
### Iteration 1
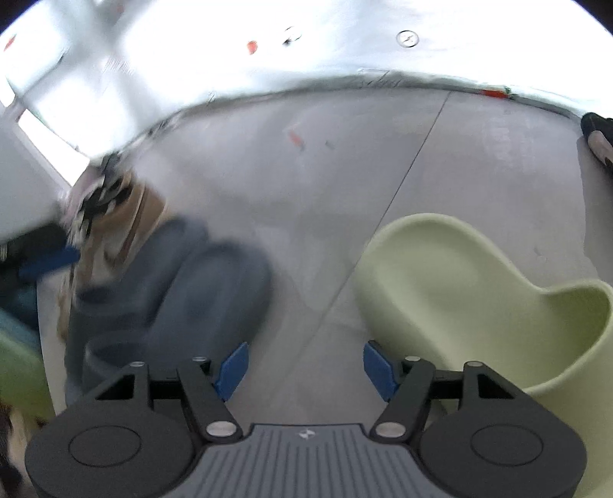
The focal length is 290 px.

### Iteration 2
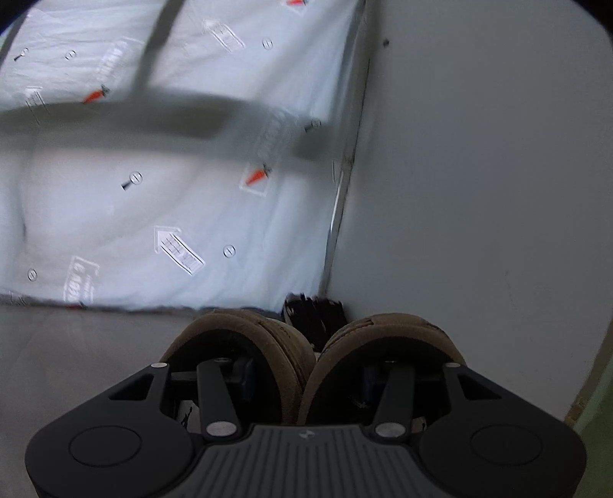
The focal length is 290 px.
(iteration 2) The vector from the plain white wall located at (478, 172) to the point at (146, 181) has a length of 69 cm.
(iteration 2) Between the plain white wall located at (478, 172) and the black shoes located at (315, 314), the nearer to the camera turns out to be the plain white wall.
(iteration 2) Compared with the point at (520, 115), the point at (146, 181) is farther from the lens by 24 cm.
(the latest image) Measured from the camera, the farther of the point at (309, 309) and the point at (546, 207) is the point at (309, 309).
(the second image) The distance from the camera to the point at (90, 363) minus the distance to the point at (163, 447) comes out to 36 cm.
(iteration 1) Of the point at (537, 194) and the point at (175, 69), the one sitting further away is the point at (175, 69).
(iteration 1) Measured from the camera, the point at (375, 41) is 31 cm away.
